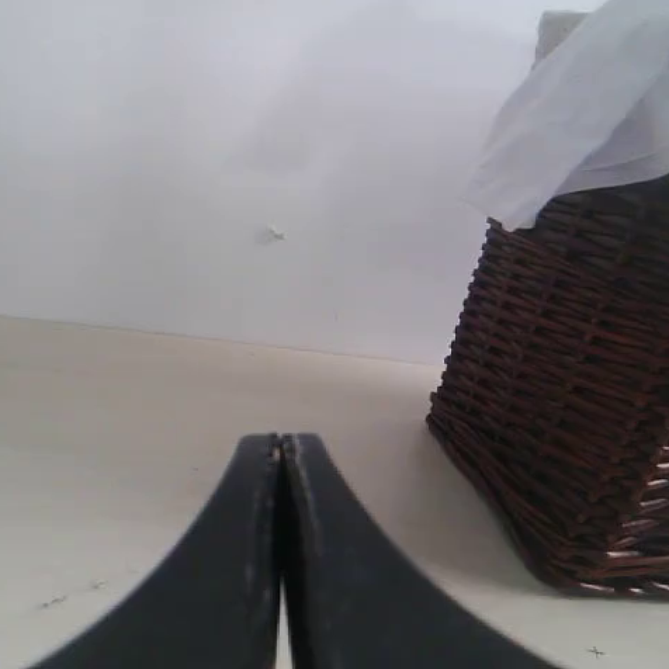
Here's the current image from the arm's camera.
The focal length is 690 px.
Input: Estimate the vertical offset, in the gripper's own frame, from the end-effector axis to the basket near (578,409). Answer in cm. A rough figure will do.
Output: 16 cm down
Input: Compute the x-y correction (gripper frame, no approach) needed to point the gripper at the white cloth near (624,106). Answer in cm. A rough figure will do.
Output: 18 cm right, 4 cm up
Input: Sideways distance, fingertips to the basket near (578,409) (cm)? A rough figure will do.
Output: 20 cm right
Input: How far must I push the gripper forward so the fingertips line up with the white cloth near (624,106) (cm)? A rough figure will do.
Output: 28 cm
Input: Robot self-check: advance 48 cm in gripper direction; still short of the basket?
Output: No
